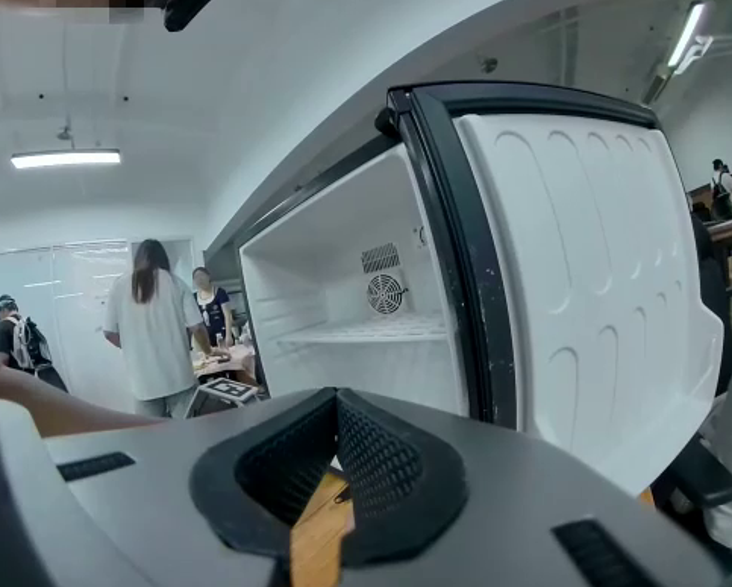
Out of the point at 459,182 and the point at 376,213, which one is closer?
the point at 459,182

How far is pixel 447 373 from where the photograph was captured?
1.379 feet

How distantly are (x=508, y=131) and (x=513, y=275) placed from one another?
0.113 m

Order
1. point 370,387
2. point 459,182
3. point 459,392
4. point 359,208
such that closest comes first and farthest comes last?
point 459,182 < point 459,392 < point 359,208 < point 370,387

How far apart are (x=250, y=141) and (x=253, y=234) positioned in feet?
6.880

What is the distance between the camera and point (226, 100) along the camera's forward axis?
75.05 inches

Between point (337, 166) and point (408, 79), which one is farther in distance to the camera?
point (408, 79)

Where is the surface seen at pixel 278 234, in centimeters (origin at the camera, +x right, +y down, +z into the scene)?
(-14.8, -10.0, 36.0)

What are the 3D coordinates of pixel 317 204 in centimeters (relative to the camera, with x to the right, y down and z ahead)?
(-6.2, -11.8, 28.2)

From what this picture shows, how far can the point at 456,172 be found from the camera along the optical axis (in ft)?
0.453

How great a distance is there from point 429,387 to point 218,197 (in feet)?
10.119

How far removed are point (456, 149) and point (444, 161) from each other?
0.047 ft

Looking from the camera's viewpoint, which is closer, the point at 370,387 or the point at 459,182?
the point at 459,182

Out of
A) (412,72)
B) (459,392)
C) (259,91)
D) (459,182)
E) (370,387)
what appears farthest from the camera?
(259,91)

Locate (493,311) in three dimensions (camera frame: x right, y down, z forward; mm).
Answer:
(83, 12, 141)

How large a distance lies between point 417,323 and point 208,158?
3.656 meters

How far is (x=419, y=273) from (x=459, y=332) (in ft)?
0.925

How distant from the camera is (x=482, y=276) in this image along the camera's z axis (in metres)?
0.141

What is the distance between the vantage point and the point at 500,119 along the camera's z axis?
14.1 cm

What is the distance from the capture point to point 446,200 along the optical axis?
0.143m

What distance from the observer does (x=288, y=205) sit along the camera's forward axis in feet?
0.993

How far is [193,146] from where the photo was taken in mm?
2350

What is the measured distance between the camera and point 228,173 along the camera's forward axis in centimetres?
211.6
